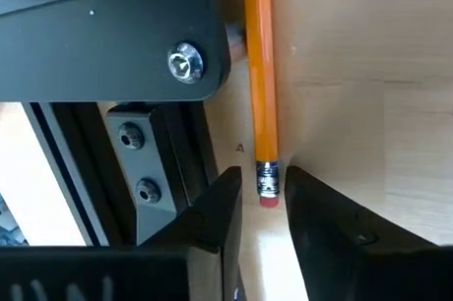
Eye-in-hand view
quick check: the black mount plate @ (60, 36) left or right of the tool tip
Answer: For the black mount plate, it's left.
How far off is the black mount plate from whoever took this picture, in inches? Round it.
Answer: The black mount plate sits about 4 inches away.
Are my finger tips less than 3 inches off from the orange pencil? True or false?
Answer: True
